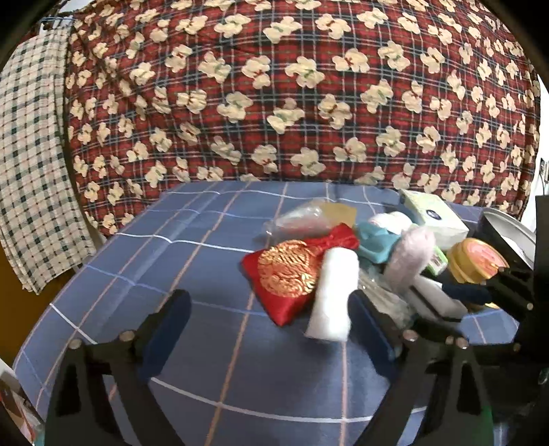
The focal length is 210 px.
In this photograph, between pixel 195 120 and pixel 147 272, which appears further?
pixel 195 120

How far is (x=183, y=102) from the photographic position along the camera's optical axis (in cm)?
38.3

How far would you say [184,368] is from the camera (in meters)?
0.14

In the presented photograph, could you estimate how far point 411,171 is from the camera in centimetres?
41.7

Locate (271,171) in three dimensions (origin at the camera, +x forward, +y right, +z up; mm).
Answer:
(482, 7, 150)

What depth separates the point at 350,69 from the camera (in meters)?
0.30

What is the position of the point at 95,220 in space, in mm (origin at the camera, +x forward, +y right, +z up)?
(585, -645, 52)

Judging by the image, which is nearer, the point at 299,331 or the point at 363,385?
the point at 363,385

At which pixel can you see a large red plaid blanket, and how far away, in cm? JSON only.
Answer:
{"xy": [309, 89], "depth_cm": 34.3}

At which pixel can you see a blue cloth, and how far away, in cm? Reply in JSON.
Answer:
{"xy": [192, 247], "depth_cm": 27.7}

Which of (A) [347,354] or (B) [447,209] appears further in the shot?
(B) [447,209]

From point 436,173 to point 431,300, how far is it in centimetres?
45.4

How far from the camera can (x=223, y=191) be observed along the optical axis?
17.63 inches

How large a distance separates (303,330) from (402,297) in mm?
107

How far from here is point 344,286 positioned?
159 millimetres

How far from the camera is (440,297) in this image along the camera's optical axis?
136mm

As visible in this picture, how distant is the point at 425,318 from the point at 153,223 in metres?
0.41

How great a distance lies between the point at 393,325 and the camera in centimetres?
7.4

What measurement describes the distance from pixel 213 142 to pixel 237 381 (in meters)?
0.47
